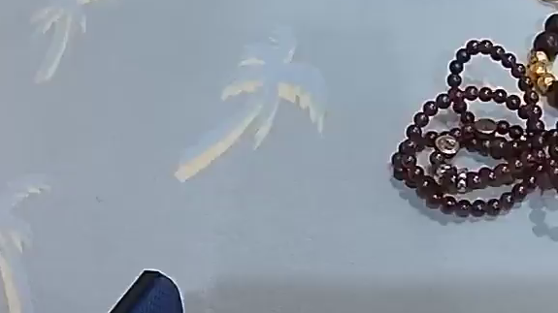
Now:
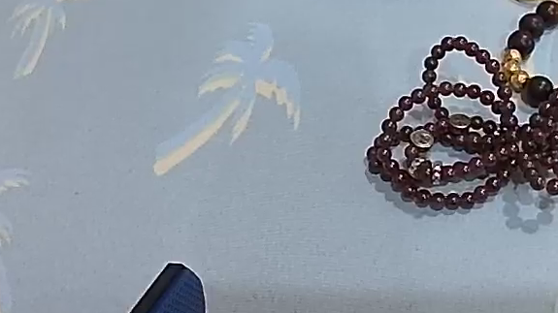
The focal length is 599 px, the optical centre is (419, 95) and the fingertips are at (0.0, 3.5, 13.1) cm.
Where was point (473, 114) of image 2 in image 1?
[500, 118]
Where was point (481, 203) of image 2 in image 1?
[507, 209]
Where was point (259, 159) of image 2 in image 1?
[283, 165]
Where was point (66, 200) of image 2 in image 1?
[88, 206]
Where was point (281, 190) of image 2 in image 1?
[306, 197]
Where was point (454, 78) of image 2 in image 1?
[480, 83]
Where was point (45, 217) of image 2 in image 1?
[67, 224]
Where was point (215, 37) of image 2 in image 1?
[238, 40]
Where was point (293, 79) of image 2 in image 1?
[317, 83]
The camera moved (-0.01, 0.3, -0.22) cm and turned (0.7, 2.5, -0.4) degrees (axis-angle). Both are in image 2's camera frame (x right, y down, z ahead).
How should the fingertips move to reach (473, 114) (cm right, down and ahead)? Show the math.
Same point in image 1: (500, 118)
Lens distortion: small
Without the rotation = (500, 118) rotated by (-0.7, -2.5, 0.4) degrees = (473, 126)
Parallax in y = 126 - 114 = 12 px
Pixels from centre = 126 - 95 = 31 px
Depth = (focal length * move down - pixels from centre * move ahead) / parallax = (599 * 0.3 - 31 * (-0.22)) / 12 = (179.7 - (-6.82)) / 12 = 186.52 / 12 = 15.5 cm
Right of the camera = (x - centre x) * depth / focal length = (473 - 419) * 15.5 / 599 = 1.4 cm
Down from the camera = (y - centre y) * depth / focal length = (114 - 95) * 15.5 / 599 = 0.5 cm
From the fingertips = (right, down, depth) - fingertips = (1.4, 0.5, 15.5) - (0.0, 3.5, 13.1) = (1.4, -3.0, 2.4) cm
Would closing now pinch that exact spot? no
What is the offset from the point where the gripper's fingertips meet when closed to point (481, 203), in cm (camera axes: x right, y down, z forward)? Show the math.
Same point in image 1: (507, 209)
Lens distortion: too large to triangulate
Estimated depth ~ 13.9 cm
Right of the camera = (x - centre x) * depth / focal length = (481 - 419) * 13.9 / 599 = 1.4 cm
Down from the camera = (y - centre y) * depth / focal length = (203 - 95) * 13.9 / 599 = 2.5 cm
From the fingertips = (right, down, depth) - fingertips = (1.4, 2.5, 13.9) - (0.0, 3.5, 13.1) = (1.4, -1.0, 0.8) cm
Would closing now pinch that exact spot? maybe
